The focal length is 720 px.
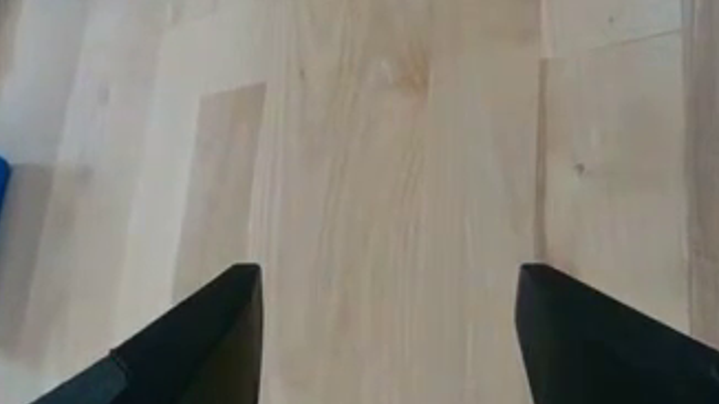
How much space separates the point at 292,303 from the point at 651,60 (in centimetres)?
16.3

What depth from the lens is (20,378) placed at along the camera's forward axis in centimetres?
41.1

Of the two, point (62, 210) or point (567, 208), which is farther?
point (62, 210)

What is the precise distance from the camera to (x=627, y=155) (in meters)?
0.225

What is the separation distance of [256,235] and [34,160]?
9.15 inches

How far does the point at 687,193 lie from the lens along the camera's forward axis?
0.696 ft

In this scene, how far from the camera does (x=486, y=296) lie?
0.243 metres

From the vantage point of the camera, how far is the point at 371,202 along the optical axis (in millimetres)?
284

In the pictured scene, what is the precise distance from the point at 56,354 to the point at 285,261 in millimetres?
176

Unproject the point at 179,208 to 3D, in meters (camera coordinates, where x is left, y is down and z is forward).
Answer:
(0.091, 0.003, 0.358)

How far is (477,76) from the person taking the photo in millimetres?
267

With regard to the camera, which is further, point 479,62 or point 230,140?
point 230,140

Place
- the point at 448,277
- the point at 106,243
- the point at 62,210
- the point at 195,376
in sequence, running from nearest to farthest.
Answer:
the point at 195,376 < the point at 448,277 < the point at 106,243 < the point at 62,210

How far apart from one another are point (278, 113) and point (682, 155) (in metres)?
0.178

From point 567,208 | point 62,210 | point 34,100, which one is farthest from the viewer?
point 34,100

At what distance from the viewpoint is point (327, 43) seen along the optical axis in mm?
322

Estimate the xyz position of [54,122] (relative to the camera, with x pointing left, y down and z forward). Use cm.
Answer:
(20.4, -5.3, 46.5)

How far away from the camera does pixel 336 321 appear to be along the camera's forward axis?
27.9cm

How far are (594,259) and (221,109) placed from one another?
8.07 inches

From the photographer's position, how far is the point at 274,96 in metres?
0.334

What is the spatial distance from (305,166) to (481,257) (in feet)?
0.317

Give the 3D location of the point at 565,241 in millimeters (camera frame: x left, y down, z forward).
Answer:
(-65, 13, 231)
